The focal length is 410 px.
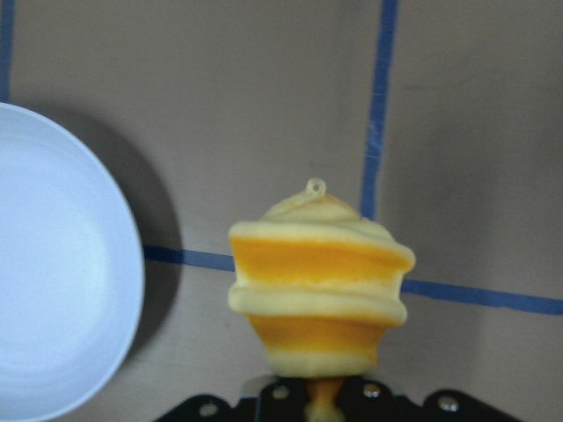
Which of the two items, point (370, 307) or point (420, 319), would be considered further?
point (420, 319)

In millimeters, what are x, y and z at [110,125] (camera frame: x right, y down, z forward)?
(-108, -54, 255)

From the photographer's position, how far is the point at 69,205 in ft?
0.852

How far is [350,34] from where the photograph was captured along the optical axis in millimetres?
235

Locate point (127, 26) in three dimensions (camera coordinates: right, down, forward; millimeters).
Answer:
(-95, -113, 250)

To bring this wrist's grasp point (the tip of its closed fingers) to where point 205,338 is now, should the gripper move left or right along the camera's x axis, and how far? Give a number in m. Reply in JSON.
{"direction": "left", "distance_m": 0.061}

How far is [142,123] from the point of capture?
25.3 centimetres

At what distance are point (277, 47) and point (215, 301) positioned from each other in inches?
6.21

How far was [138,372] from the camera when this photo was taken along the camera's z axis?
26.3 centimetres

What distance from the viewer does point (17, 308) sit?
26.8cm

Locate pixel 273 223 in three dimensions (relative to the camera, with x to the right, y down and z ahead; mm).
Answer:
(-3, 4, 119)

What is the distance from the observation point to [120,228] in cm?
25.4

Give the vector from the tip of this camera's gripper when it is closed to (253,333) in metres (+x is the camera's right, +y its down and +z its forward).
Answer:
(-0.030, 0.018, 0.092)

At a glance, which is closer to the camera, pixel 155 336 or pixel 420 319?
pixel 420 319

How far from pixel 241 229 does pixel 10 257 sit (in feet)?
0.724

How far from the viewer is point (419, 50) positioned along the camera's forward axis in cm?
23.1

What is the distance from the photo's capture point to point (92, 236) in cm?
25.9

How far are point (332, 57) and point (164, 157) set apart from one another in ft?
0.385

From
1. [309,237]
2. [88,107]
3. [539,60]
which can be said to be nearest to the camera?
[309,237]

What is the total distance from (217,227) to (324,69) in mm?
113

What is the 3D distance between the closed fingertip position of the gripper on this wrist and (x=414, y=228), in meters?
0.112

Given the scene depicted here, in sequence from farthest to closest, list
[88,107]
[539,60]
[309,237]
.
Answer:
1. [88,107]
2. [539,60]
3. [309,237]

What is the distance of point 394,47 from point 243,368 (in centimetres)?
21.2

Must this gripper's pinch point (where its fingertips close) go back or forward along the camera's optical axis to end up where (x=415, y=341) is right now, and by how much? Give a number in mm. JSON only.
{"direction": "forward", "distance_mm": 81}

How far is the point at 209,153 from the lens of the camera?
9.81 inches

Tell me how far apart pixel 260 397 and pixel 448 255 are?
0.533 ft

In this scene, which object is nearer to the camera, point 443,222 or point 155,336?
point 443,222
